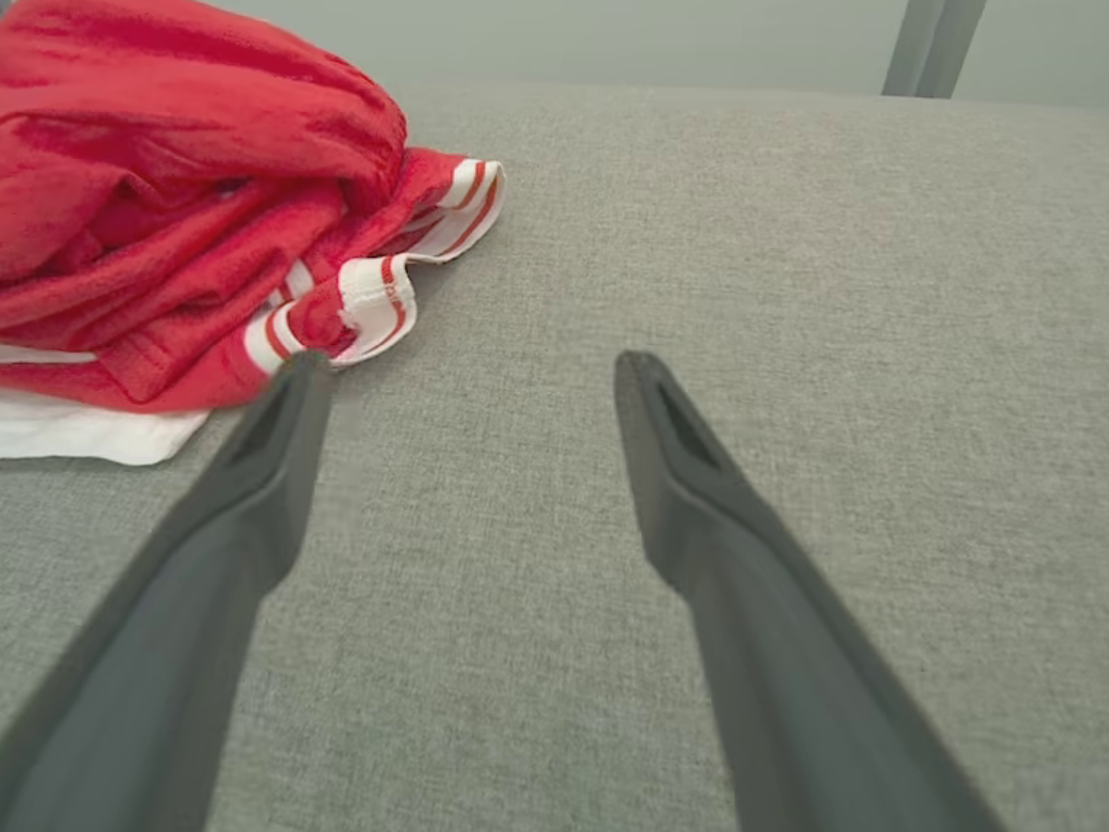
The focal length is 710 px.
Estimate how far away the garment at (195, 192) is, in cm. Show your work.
True size ~ 15.7 cm
Edge pixels: (19, 458), (298, 38)
Apparent size = sqrt((298 - 19)**2 + (458 - 38)**2) = 504 px
Depth = focal length * true size / apparent size = 710 * 15.7 / 504 = 22.1 cm
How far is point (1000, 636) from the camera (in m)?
0.152
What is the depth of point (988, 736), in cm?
13.9
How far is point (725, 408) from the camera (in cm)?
20.3
